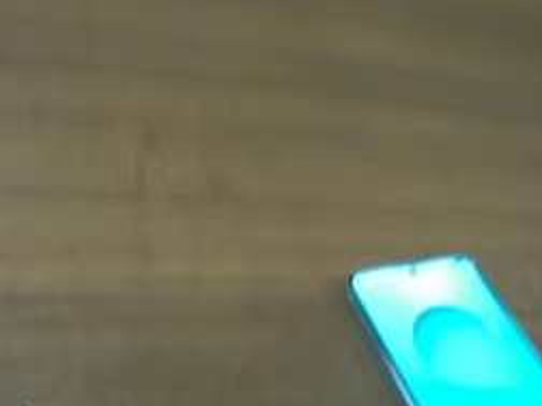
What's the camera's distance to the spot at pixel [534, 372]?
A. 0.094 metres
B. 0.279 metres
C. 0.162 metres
B

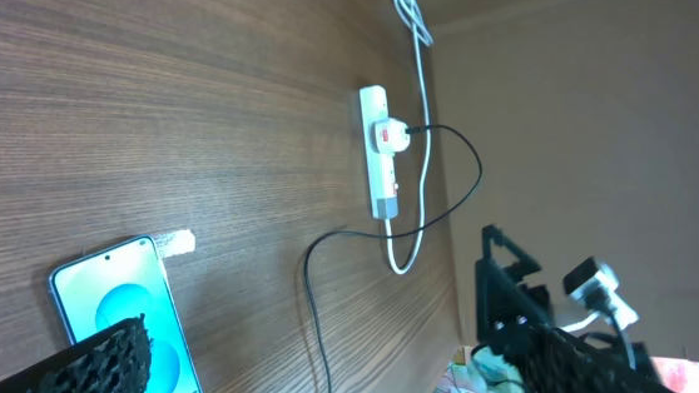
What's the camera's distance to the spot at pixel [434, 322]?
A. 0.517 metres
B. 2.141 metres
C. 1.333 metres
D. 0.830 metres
D

